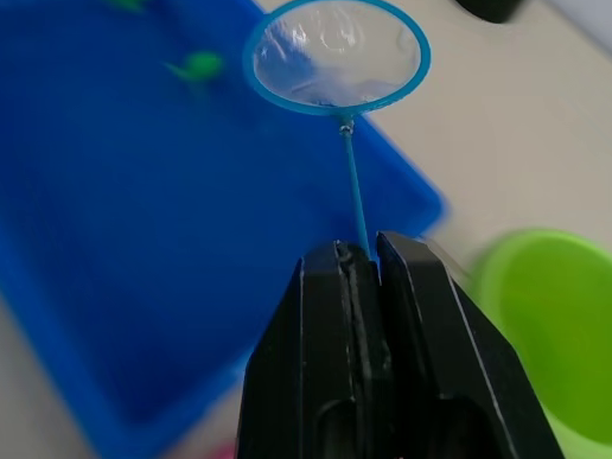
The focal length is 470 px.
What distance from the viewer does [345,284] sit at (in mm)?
72

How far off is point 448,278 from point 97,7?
14.39 inches

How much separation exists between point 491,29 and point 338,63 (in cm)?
39.7

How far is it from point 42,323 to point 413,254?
18.4 cm

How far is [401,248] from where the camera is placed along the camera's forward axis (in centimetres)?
7.9

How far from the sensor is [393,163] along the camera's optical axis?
0.279 metres

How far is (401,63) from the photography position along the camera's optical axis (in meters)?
0.196

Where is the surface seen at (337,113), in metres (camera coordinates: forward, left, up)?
(0.179, -0.012, 0.045)

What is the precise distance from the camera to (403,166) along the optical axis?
0.277 meters

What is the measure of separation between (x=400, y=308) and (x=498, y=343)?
14 millimetres

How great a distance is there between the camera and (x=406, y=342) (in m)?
0.064

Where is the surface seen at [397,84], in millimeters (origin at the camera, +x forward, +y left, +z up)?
(193, -39, 61)

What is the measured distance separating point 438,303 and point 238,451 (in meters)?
0.033

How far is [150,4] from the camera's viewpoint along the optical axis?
358mm

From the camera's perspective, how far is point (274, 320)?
0.222ft

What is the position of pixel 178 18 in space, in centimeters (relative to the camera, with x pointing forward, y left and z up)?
(36.6, 10.0, 16.5)

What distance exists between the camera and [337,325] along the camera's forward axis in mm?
63
